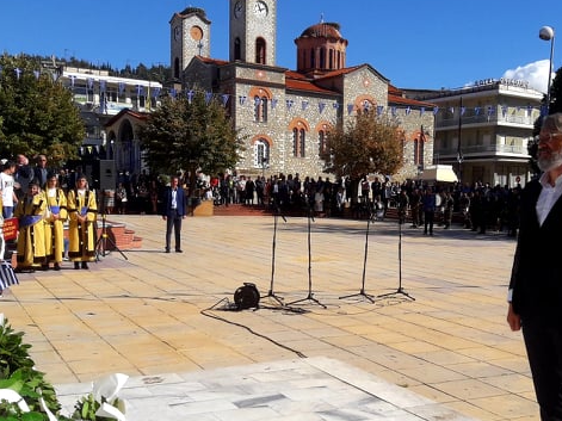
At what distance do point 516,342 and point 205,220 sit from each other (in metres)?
24.3

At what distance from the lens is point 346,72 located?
60017 mm

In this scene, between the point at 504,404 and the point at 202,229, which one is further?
the point at 202,229

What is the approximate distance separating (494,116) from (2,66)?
42839mm

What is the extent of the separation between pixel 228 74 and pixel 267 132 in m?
5.23

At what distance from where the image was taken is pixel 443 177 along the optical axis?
3446cm

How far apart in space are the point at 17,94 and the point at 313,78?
29.4 m

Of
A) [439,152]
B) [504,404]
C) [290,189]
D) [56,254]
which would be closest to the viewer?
[504,404]

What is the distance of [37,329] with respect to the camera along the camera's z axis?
308 inches

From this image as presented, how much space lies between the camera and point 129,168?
52213mm

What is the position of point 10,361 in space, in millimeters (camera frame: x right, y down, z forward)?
(-977, 551, 2679)

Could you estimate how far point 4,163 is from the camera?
43.1 ft

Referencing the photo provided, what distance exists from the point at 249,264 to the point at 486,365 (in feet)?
28.3

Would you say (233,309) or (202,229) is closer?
(233,309)

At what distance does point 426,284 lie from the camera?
1165 centimetres

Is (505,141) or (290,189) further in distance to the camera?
(505,141)

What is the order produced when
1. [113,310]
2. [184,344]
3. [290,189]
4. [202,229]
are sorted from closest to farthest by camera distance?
[184,344], [113,310], [202,229], [290,189]

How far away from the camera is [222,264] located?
47.3 ft

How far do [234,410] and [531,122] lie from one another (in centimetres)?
6865

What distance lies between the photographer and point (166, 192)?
16.0 metres

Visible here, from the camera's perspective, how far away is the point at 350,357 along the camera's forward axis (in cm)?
660

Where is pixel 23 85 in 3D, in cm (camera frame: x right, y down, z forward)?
(-1395, -678, 4107)

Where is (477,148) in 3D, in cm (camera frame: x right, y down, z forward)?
(1898, -602, 6825)
